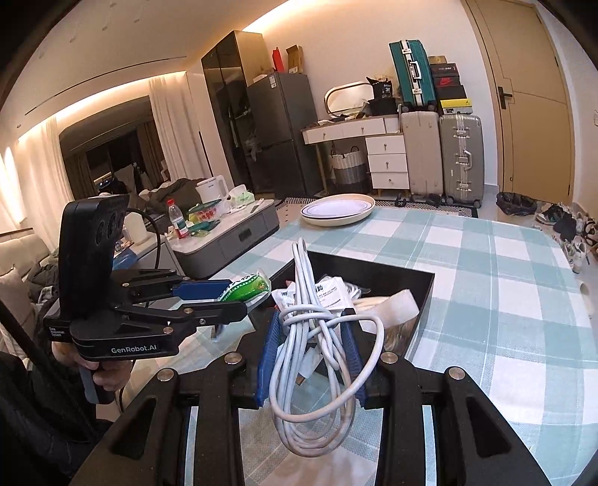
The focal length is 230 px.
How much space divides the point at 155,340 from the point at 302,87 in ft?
8.870

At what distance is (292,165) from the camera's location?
227.8 cm

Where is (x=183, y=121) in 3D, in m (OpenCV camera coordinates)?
(-2.016, -2.184, 2.755)

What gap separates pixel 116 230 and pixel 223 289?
0.388ft

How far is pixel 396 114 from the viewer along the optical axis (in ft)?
4.910

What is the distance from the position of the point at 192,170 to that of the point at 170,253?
3155 mm

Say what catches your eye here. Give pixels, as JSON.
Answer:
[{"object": "coiled white cable", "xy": [318, 359]}]

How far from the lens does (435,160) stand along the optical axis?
1.481 meters

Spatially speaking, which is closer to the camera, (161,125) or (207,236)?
(207,236)

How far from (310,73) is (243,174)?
1631mm

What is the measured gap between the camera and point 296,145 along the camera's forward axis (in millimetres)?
2122

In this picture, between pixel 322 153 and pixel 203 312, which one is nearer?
pixel 203 312

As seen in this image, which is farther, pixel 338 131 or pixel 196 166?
pixel 196 166

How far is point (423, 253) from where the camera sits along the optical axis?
0.376 m

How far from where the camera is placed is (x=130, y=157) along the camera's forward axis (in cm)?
332.7

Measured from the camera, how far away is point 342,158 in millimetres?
1936

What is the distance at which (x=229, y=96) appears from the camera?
2.291m

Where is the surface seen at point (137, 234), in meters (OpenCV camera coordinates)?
(-0.686, -0.096, 0.717)
